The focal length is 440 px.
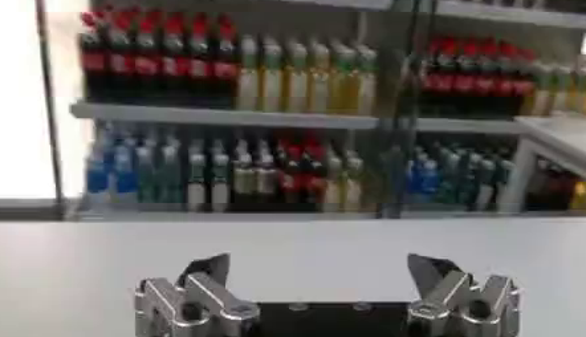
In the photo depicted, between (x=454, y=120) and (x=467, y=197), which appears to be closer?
(x=454, y=120)

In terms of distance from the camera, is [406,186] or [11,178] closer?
[406,186]

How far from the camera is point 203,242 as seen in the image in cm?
52.3

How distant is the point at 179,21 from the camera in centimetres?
128.0

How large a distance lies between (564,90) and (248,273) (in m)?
1.430

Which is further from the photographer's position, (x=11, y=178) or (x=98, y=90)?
(x=11, y=178)

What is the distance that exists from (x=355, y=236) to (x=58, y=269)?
1.119 ft

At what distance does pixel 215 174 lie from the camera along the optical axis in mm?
1351

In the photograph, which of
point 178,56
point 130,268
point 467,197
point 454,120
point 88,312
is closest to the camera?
point 88,312

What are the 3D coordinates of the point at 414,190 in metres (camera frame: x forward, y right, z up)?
(1.465, 0.406, -0.073)

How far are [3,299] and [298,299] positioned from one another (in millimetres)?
276

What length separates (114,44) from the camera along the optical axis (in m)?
1.172

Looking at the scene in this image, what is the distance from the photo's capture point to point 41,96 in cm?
177.5

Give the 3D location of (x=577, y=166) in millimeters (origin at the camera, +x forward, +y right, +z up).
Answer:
(1092, 718, 5)

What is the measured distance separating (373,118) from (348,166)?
0.180 m

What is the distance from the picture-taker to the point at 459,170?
1486 millimetres

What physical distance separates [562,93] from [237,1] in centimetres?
114.9

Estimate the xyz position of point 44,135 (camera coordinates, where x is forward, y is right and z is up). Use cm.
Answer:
(184.0, -104.9, 13.7)

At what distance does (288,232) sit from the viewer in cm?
56.0

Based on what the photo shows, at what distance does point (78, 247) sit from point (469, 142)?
4.850ft

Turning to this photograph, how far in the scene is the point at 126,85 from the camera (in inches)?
48.33

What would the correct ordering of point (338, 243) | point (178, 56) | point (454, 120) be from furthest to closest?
point (454, 120) > point (178, 56) > point (338, 243)

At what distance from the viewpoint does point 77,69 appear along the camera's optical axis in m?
1.317
